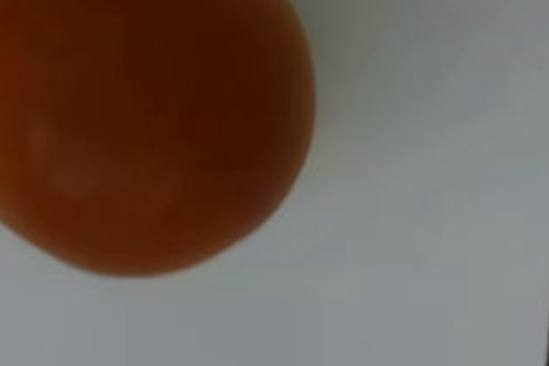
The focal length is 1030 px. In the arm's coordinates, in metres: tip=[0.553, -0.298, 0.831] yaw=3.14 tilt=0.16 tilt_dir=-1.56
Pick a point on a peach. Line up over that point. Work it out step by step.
Peach: pixel (132, 84)
Spot straight below the gripper: (154, 194)
Gap right in the image ≈ -0.003 m
Gap up in the image ≈ 0.016 m
Image right, in the arm's axes = (cos(yaw), sin(yaw)) = (cos(3.14), sin(3.14)) = (-1.000, 0.002)
Image up, in the arm's axes = (-sin(yaw), cos(yaw)) = (-0.002, -1.000)
Move = gap right · image right + gap up · image up = -0.003 · (-1.000, 0.002) + 0.016 · (-0.002, -1.000) = (0.003, -0.016) m
Target = tip + move = (0.553, -0.298) + (0.003, -0.016) = (0.556, -0.314) m
Distance to move = √(0.003² + (-0.016)²) = 0.016 m
Lined up already (within 0.02 m)? 0.016 < 0.02, so yes
